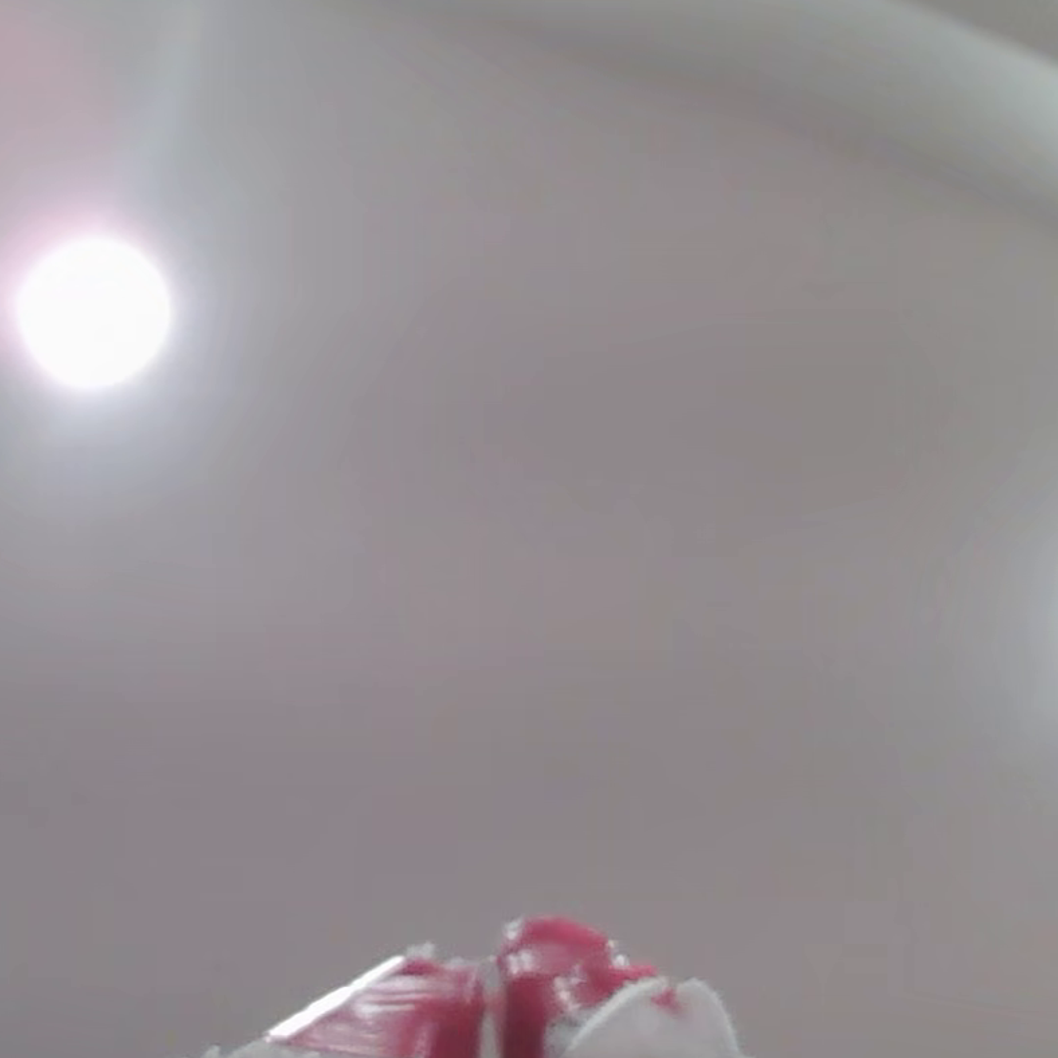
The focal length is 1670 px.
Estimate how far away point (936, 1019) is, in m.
1.183
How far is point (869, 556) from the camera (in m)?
1.247
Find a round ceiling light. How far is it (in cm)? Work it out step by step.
Position in the image: (93, 294)
Opposite edges: (21, 341), (167, 283)
Span in the image = √((167 - 21)² + (341 - 283)²) = 157 px
Actual span ≈ 11.5 cm
Distance from the camera = focal length · actual span / span in the image = 1670 · 11.5 / 157 = 122.3 cm
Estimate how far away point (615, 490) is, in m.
1.220
